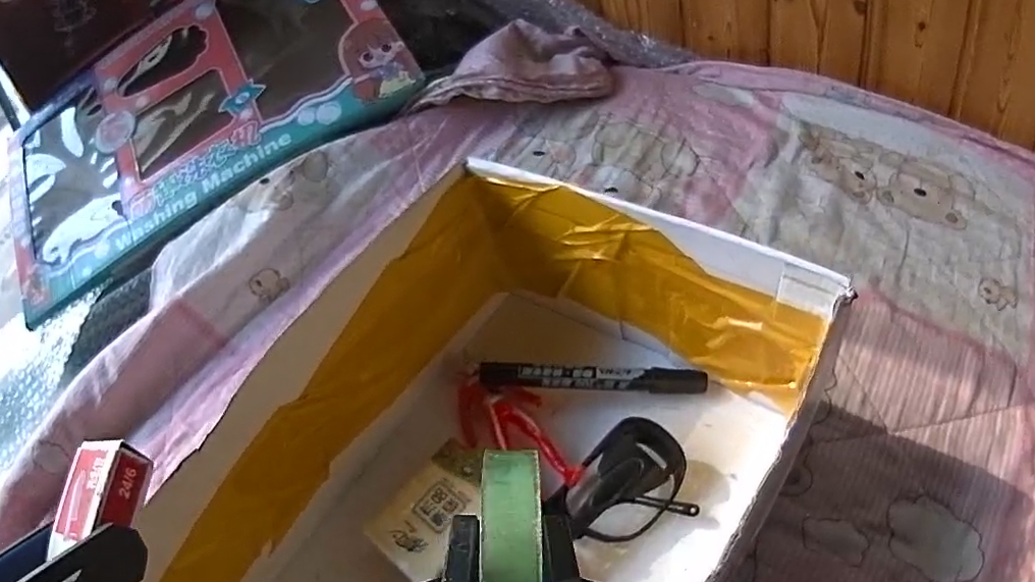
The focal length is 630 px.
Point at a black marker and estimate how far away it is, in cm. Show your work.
Position in the image: (494, 374)
Opposite edges: (478, 375), (708, 382)
Span in the image = √((708 − 478)² + (382 − 375)²) = 230 px
Real span ≈ 13.7 cm
Distance = focal length × real span ÷ span in the image = 630 × 13.7 ÷ 230 = 37.5 cm
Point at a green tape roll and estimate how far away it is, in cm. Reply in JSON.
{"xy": [510, 485], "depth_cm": 11.5}
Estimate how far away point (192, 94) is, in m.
0.565
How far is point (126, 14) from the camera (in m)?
0.567
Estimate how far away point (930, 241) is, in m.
0.389
